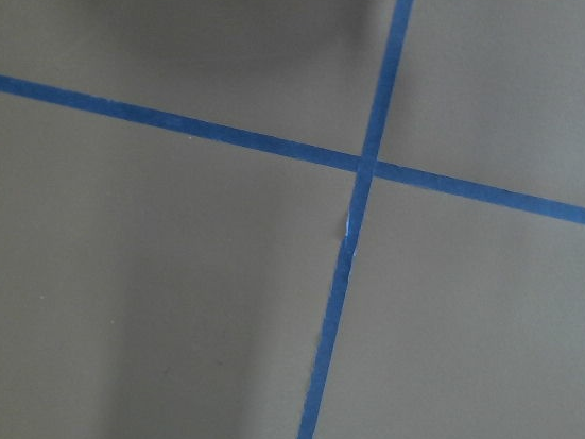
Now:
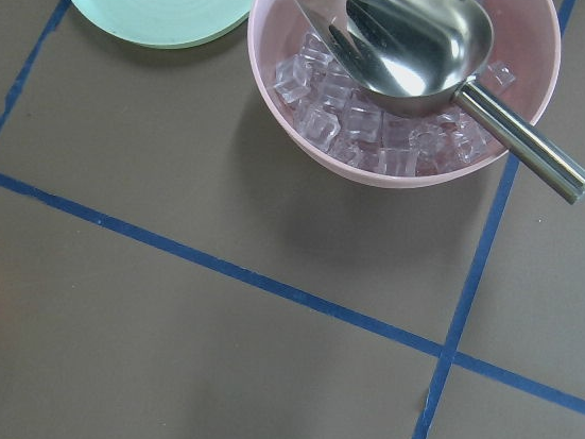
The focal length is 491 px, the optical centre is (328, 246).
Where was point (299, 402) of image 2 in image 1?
[195, 249]
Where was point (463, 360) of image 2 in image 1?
[386, 171]
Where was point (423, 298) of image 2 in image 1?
[328, 101]
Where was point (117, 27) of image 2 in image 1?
out of view
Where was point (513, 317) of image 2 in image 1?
[444, 108]
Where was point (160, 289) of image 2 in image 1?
out of view
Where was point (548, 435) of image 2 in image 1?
[495, 243]
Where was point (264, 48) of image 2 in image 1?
out of view
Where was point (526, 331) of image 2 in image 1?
[461, 123]
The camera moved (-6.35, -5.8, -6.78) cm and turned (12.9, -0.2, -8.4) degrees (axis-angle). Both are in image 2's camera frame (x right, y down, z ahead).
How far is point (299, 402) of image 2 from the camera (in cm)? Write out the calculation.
In image 1: (195, 249)
Lens distortion: small
Corrected for the turn = (195, 249) rotated by (-12.9, 0.2, 8.4) degrees = (187, 341)
Disparity in x = 187 - 299 = -112 px
Pixels from centre = 187 - 328 = -141 px
Depth = (focal length * move right - pixels from centre * move ahead) / disparity = (491 * (-6.35) - (-141) * (-6.78)) / (-112) = (-3117.85 - 955.98) / (-112) = -4073.83 / (-112) = 36.4 cm
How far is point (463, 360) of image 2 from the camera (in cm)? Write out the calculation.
In image 1: (386, 171)
Lens distortion: small
Corrected for the turn = (386, 171) rotated by (-12.9, 0.2, 8.4) degrees = (390, 291)
Disparity in x = 390 - 463 = -73 px
Pixels from centre = 390 - 328 = 62 px
Depth = (focal length * move right - pixels from centre * move ahead) / disparity = (491 * (-6.35) - 62 * (-6.78)) / (-73) = (-3117.85 - (-420.36)) / (-73) = -2697.49 / (-73) = 37.0 cm
